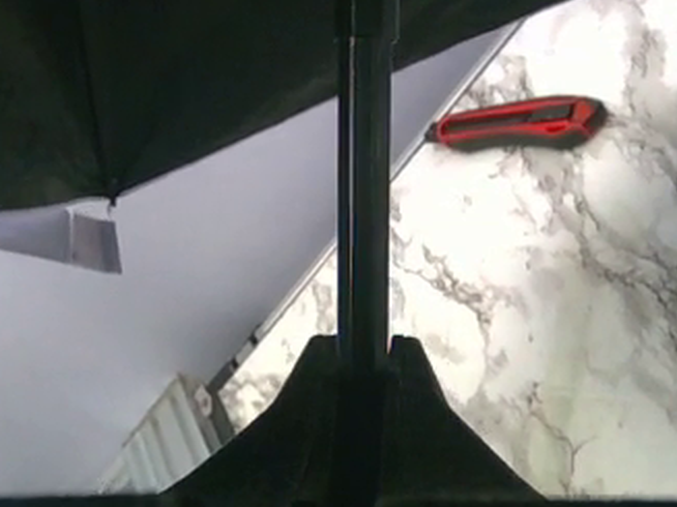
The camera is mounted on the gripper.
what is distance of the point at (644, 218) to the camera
0.505 m
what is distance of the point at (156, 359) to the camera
0.780 m
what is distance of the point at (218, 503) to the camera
0.077 m
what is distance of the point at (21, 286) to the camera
0.688 m
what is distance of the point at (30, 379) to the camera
0.736 m
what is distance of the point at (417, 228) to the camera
0.653 m
